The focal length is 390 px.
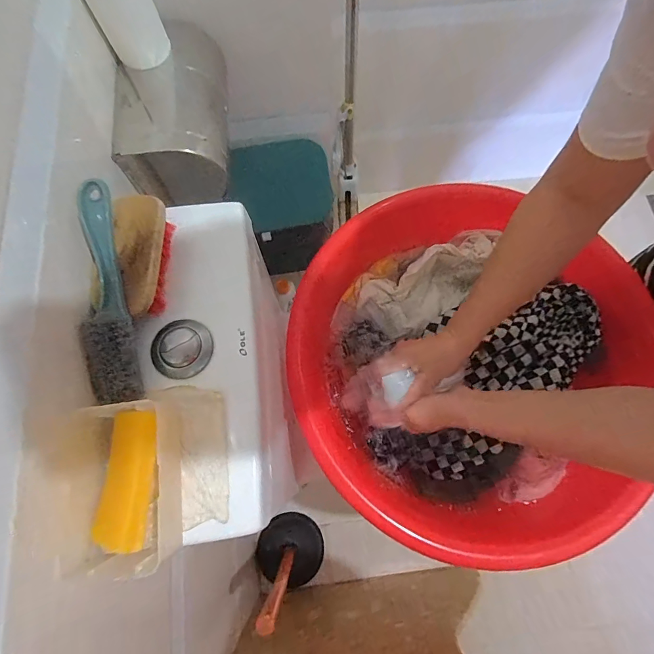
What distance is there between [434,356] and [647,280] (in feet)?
1.355

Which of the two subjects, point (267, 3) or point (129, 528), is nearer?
point (129, 528)

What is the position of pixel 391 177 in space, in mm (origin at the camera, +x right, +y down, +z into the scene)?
(208, -484, 1257)

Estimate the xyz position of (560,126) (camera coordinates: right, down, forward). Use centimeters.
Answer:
(70.6, -60.6, 117.2)

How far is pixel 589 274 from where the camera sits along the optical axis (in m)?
0.637

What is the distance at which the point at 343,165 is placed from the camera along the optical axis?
3.159 feet

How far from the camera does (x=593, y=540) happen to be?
18.44 inches

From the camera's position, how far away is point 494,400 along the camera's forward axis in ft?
1.422

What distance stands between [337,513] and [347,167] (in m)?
0.879

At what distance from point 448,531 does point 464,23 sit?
3.286ft

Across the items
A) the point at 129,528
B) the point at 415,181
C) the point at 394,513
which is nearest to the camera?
the point at 129,528

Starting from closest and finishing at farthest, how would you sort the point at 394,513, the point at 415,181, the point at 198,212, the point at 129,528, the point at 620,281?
the point at 129,528
the point at 198,212
the point at 394,513
the point at 620,281
the point at 415,181

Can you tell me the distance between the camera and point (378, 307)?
63.0cm

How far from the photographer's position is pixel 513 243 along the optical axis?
0.437 m

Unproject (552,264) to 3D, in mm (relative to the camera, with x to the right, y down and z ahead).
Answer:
(251, -69, 431)

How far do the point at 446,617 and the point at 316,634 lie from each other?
23.9 cm

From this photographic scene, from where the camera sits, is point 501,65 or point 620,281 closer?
point 620,281

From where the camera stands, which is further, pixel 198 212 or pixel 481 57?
pixel 481 57

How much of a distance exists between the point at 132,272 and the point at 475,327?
378 mm

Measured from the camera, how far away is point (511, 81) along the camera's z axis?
101.3cm

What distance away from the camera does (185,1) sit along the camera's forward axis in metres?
0.478

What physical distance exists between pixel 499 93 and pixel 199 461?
3.838 feet

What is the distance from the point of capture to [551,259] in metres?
0.429
